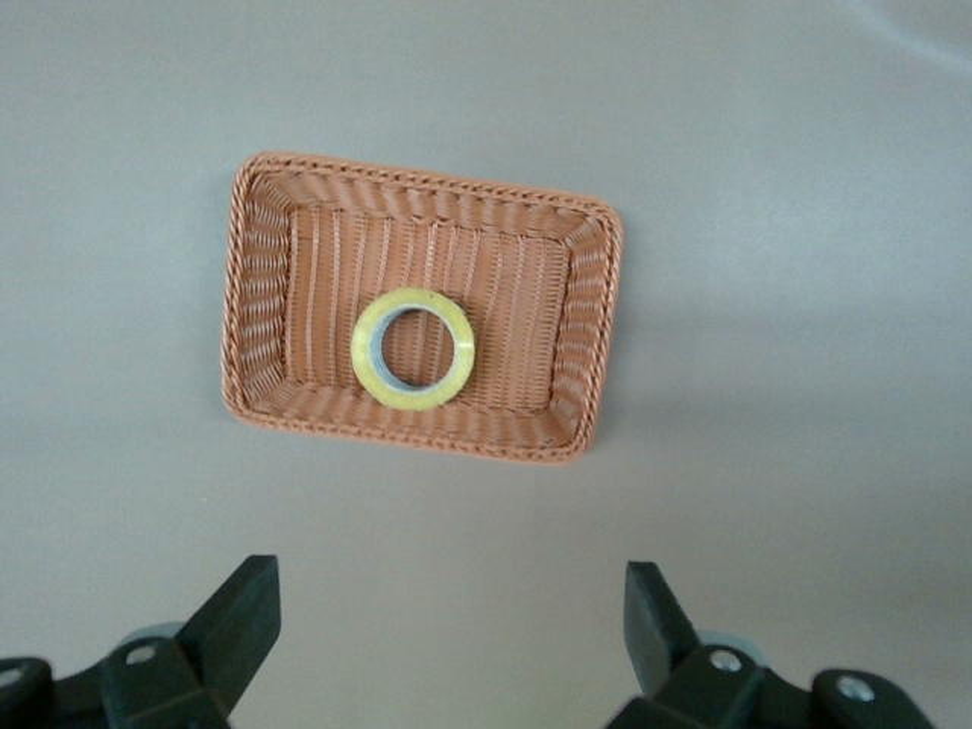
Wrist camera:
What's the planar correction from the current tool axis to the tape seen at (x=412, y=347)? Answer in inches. left by 2.7 inches, then up by 1.9 inches
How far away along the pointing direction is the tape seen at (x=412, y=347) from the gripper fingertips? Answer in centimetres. 43.4 centimetres
